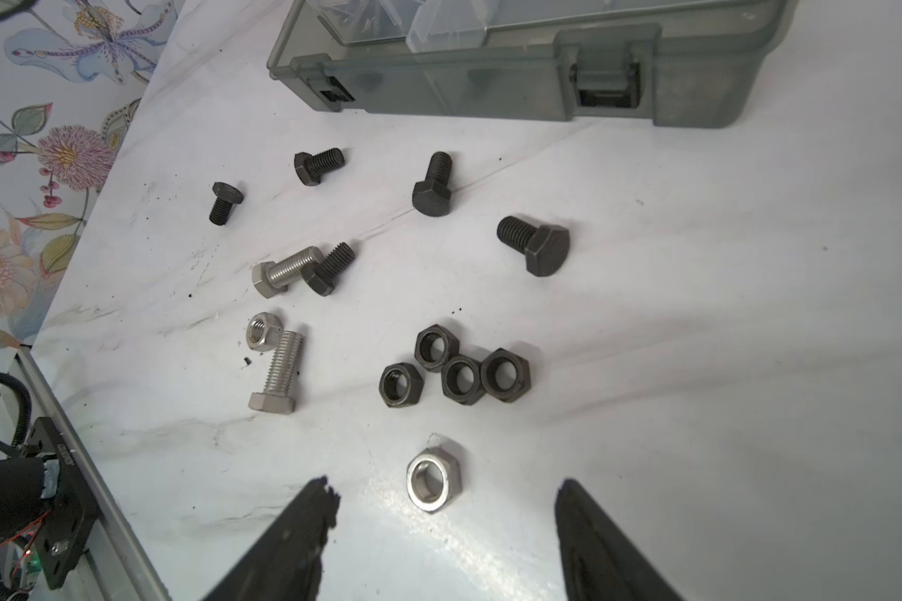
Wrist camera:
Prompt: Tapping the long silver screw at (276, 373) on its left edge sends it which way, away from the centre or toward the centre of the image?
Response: toward the centre

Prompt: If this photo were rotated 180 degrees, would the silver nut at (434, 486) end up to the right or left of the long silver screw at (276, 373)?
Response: left

